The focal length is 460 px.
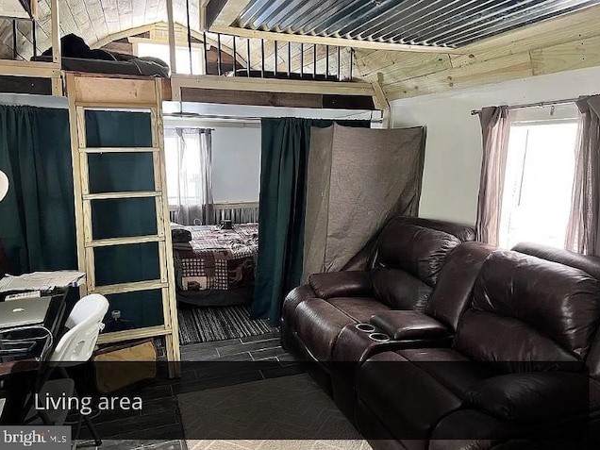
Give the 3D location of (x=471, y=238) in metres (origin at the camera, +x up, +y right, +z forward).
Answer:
(-0.09, 1.15, 3.11)

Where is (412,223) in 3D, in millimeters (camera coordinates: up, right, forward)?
(14, 857, 3502)

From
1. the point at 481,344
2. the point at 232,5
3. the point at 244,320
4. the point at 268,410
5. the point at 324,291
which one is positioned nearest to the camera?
the point at 232,5

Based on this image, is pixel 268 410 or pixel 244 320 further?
pixel 244 320

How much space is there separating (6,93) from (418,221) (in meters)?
2.96

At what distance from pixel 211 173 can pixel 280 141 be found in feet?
10.2

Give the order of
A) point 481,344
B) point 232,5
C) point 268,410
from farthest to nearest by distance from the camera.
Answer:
1. point 268,410
2. point 481,344
3. point 232,5

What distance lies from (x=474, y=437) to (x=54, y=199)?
296 cm

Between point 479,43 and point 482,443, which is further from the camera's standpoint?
point 479,43

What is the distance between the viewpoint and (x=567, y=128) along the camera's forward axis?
268 centimetres

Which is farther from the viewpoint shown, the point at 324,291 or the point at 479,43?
the point at 324,291

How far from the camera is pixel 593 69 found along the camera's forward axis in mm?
2334

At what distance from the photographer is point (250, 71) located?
12.0ft

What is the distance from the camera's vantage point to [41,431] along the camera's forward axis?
6.45 ft

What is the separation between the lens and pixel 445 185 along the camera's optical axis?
3517 mm

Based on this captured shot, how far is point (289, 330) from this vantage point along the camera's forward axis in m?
3.37

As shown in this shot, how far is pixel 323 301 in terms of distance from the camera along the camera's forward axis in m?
3.21

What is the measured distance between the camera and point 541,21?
2.05 metres

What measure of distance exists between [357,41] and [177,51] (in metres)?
4.15

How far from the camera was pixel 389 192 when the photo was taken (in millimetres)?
3725

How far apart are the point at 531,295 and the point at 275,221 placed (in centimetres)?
223

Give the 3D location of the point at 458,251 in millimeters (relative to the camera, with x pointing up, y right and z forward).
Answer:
(-166, 999, 2896)

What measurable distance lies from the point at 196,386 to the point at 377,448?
1352 mm
